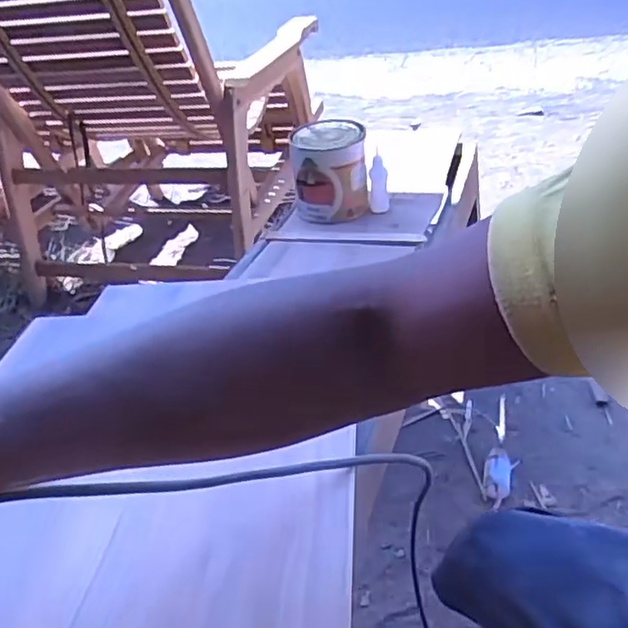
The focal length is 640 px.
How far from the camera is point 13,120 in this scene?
56.68 inches

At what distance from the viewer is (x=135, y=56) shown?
4.019 ft

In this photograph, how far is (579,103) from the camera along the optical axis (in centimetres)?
221.8

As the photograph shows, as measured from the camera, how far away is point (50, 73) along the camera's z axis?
1.308 metres

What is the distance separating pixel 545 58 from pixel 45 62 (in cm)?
197.2

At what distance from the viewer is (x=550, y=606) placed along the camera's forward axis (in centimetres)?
53.3

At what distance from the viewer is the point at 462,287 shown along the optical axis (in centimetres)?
29.2

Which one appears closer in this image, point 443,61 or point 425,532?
point 425,532

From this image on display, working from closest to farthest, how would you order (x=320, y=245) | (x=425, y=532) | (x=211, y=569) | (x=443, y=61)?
(x=211, y=569) → (x=320, y=245) → (x=425, y=532) → (x=443, y=61)

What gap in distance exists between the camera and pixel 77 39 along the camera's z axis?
4.036ft

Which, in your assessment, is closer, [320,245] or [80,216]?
[320,245]

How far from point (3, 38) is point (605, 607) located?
1365mm

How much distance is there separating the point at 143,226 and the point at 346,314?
1626mm

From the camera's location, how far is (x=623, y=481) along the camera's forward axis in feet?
3.206

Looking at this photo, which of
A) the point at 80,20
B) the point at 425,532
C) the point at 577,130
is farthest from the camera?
the point at 577,130

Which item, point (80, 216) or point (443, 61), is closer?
point (80, 216)

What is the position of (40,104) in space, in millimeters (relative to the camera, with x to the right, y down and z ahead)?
(-604, -462, 1404)

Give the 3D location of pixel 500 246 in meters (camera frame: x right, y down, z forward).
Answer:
(0.079, -0.028, 0.269)

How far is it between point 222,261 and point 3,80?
62.8 centimetres

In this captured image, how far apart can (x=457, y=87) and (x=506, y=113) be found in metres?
0.359

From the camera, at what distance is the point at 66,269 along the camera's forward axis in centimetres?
154.2

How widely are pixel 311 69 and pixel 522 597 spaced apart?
2.364 metres

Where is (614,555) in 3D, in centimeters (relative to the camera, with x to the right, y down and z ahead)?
(26.2, 21.0, 55.5)
